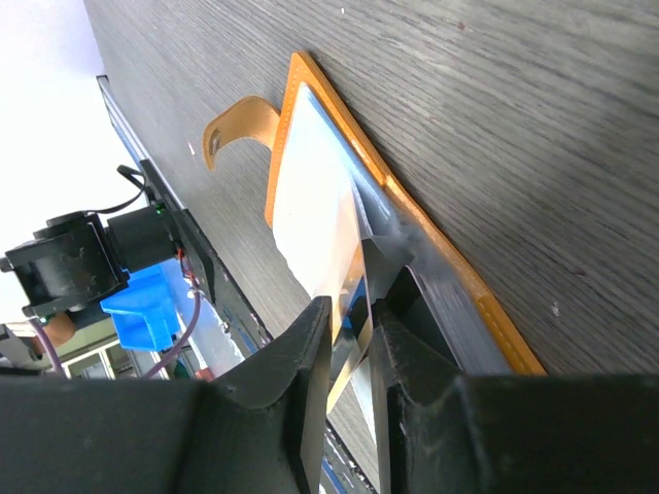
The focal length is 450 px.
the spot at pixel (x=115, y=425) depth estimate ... 3cm
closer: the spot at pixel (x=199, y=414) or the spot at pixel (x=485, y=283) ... the spot at pixel (x=199, y=414)
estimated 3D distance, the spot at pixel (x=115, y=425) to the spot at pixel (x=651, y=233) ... 8cm
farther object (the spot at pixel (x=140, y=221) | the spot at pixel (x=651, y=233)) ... the spot at pixel (x=140, y=221)
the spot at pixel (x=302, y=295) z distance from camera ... 25cm
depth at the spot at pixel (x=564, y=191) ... 9cm
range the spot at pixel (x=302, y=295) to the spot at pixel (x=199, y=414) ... 21cm
